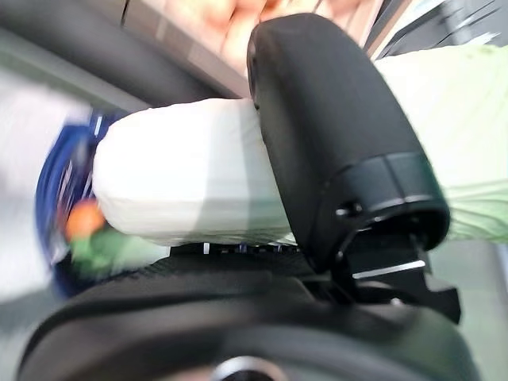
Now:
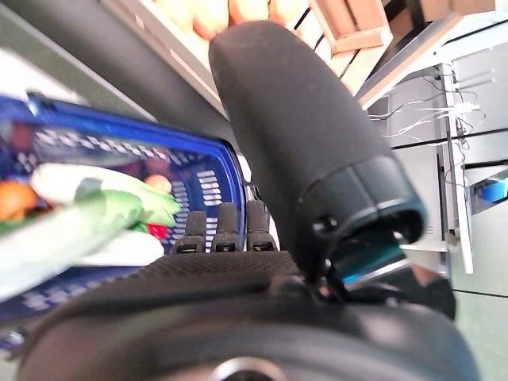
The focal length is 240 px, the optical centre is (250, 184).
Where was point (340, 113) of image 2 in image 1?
on the gripper
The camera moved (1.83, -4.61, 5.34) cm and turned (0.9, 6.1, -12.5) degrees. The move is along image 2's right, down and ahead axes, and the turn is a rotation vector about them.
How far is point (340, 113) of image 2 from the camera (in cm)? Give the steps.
In image 1: it moves with the camera, so can't triangulate
Depth by eye ≈ 6.0 cm
